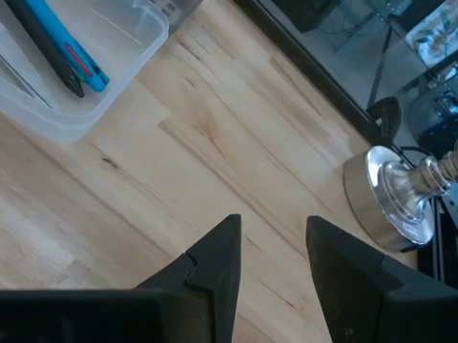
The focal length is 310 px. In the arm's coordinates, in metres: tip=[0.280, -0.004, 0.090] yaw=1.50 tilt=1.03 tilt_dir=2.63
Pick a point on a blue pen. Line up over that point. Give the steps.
Blue pen: at (72, 48)
Spot straight below the gripper: (157, 279)
Gap right in the image ~ -0.086 m
Gap up in the image ~ 0.138 m
Image right, in the arm's axes = (cos(yaw), sin(yaw)) = (cos(1.50), sin(1.50)) = (0.071, 0.997)
Image up, in the arm's axes = (-sin(yaw), cos(yaw)) = (-0.997, 0.071)
Move = gap right * image right + gap up * image up = -0.086 * (0.071, 0.997) + 0.138 * (-0.997, 0.071) = (-0.144, -0.076) m
New position = tip + move = (0.280, -0.004) + (-0.144, -0.076) = (0.136, -0.080) m
Length of the move = sqrt((-0.144)**2 + (-0.076)**2) = 0.163 m
Lined up before the move (within 0.02 m)? 0.163 >= 0.02, so no
